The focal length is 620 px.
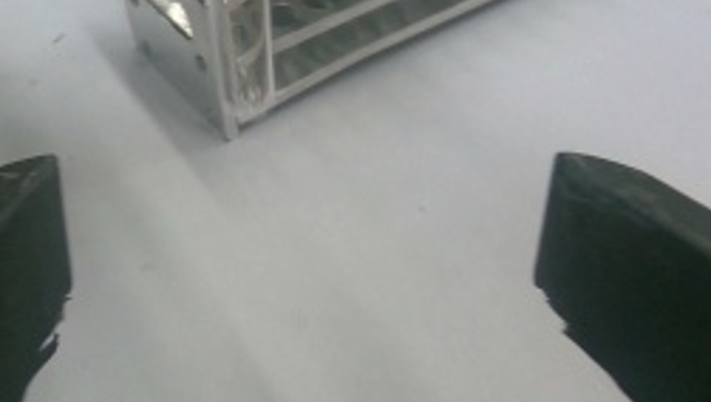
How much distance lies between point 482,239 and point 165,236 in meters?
0.126

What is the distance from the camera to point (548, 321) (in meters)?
0.226

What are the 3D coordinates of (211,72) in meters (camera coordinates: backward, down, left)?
(-0.256, -0.055, 0.062)

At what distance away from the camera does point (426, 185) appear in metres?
0.267

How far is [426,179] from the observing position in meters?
0.269

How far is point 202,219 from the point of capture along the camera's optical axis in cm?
25.0

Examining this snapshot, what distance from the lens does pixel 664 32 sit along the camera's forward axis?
13.53 inches

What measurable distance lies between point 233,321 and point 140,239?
0.056 metres

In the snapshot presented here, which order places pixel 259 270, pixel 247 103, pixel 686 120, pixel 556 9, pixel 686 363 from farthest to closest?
pixel 556 9 > pixel 686 120 > pixel 247 103 > pixel 259 270 > pixel 686 363

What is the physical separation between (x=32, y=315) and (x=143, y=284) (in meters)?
0.152

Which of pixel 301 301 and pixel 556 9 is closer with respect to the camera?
pixel 301 301

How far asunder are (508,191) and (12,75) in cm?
26.0

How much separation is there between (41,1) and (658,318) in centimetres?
39.1

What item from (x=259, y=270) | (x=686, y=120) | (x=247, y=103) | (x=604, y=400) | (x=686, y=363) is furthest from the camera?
(x=686, y=120)

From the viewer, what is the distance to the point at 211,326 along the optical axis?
217 millimetres

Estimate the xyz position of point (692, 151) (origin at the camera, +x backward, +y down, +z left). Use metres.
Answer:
(-0.285, -0.021, -0.141)

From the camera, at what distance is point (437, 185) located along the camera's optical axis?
267 mm

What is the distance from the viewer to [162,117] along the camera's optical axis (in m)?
0.291

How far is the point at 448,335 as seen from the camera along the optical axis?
8.67 inches

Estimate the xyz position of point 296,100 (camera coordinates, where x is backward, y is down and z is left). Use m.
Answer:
(-0.302, -0.049, 0.030)

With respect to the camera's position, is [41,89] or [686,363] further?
[41,89]

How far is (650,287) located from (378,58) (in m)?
0.260

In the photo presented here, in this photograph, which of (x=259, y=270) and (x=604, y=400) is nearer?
(x=604, y=400)
